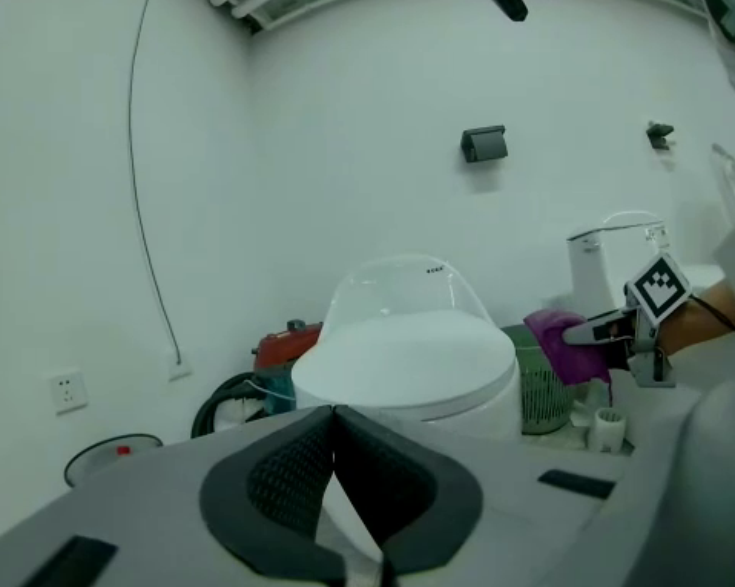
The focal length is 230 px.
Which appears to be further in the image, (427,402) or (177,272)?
(177,272)

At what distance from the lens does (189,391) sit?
590 millimetres

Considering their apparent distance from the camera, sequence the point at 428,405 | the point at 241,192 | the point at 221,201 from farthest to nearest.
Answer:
1. the point at 241,192
2. the point at 221,201
3. the point at 428,405

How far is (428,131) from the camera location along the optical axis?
0.957 m

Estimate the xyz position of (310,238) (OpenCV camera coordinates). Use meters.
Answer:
(-0.275, -0.275, 1.097)

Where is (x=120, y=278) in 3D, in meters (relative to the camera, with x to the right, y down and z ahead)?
(-0.677, -0.045, 0.427)

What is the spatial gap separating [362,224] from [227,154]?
0.754 m

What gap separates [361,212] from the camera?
3.420 ft

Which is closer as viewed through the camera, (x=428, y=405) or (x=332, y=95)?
(x=428, y=405)

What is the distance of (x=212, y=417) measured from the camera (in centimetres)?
60.7

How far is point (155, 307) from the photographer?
20.77 inches

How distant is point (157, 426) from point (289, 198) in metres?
1.134

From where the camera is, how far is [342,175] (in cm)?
104.9

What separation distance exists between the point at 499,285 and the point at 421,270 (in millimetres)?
474

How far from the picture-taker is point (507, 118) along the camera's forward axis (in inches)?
34.62

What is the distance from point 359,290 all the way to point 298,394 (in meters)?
0.433

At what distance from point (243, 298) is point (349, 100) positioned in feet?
3.769

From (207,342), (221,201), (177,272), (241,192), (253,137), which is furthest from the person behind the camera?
(253,137)

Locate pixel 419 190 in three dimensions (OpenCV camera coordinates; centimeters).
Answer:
(23.9, -45.3, 98.5)

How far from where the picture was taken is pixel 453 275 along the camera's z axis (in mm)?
654

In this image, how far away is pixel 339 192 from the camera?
1.056 m

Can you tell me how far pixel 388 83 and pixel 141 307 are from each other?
146.4 cm
